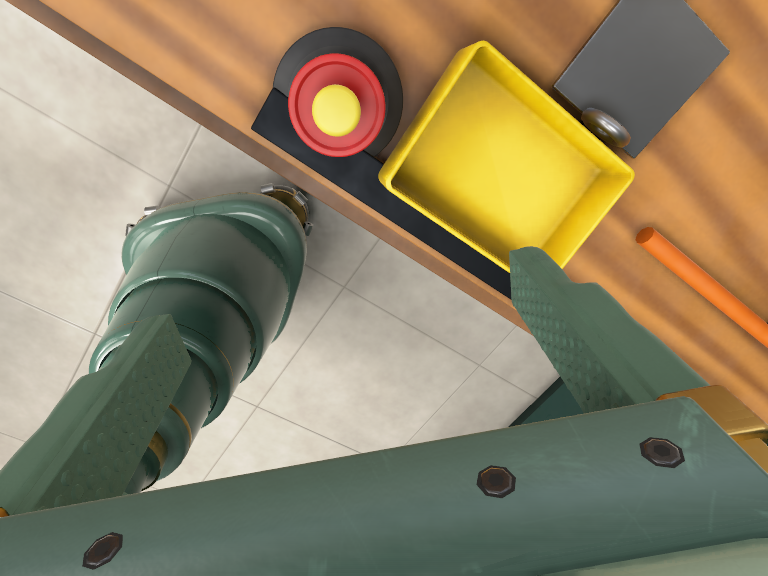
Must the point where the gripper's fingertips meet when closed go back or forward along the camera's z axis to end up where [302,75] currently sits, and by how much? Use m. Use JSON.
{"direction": "forward", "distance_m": 0.177}

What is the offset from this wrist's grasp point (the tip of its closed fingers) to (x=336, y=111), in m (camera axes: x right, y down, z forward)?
(-0.020, -0.129, 0.164)

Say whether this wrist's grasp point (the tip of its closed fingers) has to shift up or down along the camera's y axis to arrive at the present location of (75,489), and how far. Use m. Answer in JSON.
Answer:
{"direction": "down", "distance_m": 0.035}

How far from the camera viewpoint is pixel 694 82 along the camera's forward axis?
1.313ft

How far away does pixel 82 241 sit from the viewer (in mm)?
1382

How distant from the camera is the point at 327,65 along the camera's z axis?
0.33 m

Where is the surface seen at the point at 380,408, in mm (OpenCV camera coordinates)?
(-14, 466, 1762)

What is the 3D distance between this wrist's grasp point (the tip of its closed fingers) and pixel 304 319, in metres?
1.43

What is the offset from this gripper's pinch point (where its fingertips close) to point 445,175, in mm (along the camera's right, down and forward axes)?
(69, -109, 261)

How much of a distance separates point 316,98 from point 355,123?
3.1 cm

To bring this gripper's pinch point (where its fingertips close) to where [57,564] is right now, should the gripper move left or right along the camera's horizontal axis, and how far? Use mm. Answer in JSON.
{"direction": "left", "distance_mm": 28}

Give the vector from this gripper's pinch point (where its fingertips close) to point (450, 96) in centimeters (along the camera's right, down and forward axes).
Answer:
(7.0, -17.0, 23.8)

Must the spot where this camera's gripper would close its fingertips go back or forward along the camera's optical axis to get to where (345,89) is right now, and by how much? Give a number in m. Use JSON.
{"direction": "forward", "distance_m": 0.159}

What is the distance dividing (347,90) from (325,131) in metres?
0.03

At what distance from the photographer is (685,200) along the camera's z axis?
457 millimetres

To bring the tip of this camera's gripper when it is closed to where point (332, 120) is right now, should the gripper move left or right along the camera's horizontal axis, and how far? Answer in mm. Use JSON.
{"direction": "left", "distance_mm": 23}

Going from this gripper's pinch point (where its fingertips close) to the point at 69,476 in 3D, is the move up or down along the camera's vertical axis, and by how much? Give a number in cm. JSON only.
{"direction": "down", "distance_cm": 3.2}

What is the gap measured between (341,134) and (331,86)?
0.104 ft

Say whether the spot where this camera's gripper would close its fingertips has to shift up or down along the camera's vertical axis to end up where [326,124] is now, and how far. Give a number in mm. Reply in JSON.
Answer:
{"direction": "up", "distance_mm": 121}

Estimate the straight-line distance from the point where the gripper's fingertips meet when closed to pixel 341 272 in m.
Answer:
1.34
